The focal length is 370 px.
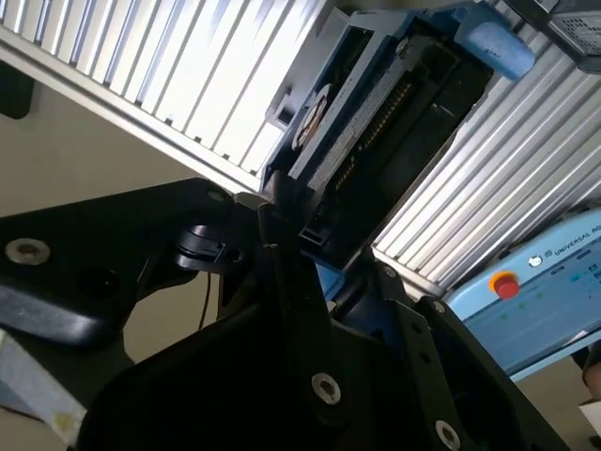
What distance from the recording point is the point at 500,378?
9.2cm

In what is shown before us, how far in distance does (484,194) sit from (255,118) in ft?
1.021

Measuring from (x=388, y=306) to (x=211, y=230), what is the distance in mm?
52

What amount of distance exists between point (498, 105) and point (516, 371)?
1.394 ft

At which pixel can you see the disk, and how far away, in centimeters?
(366,122), 11.6 centimeters

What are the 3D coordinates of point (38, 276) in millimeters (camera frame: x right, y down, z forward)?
(-45, 9, 63)

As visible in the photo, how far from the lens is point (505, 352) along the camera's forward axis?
1.880ft

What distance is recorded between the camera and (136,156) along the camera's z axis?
4.266 feet

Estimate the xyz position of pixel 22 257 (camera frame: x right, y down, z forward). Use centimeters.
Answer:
(-4.9, 0.6, 6.4)

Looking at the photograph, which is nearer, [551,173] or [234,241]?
[234,241]

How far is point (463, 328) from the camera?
0.107m

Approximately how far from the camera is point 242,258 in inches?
4.27

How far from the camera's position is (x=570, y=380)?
181.2cm

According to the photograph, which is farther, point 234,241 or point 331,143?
point 331,143

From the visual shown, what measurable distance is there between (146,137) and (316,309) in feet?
1.462

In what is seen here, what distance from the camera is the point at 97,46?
16.38 inches

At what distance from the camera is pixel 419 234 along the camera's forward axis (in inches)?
20.36

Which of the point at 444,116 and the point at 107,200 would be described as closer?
the point at 107,200
